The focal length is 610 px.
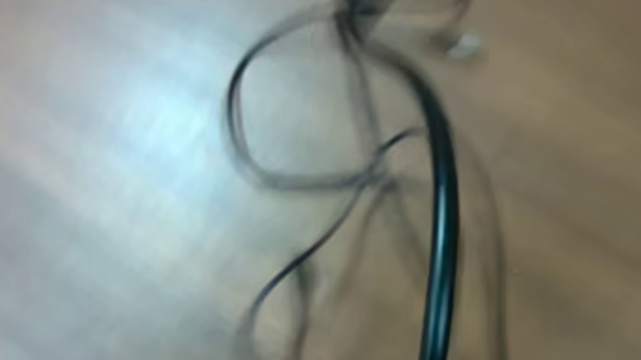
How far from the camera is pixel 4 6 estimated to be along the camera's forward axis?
462mm

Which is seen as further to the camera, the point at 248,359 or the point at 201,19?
the point at 201,19

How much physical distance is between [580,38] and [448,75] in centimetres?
9.0

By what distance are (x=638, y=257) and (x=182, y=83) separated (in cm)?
30.5

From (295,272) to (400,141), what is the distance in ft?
0.334

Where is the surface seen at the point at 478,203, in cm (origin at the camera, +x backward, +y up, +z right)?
(-35.5, -1.4, 9.5)

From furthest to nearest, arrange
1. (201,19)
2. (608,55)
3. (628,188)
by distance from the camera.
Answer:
(201,19)
(608,55)
(628,188)

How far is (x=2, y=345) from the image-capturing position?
1.258 feet

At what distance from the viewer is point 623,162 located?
34.5 cm

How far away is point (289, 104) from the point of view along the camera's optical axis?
15.68 inches

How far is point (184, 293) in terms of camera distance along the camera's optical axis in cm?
37.2

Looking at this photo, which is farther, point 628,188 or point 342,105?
point 342,105

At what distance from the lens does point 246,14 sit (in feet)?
1.394

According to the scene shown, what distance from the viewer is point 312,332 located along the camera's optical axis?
35.1 cm

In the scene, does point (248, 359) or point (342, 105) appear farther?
point (342, 105)

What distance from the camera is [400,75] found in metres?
0.390

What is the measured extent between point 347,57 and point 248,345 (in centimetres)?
19.0

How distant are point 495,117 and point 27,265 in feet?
0.979

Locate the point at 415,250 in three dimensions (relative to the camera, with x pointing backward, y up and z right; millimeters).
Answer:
(-354, -41, 56)

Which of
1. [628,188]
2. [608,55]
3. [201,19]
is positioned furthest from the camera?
[201,19]

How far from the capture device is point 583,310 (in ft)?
1.064

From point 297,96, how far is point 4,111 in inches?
7.56

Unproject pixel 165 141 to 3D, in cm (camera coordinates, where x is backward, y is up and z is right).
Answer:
(-40.6, 2.4, -9.5)
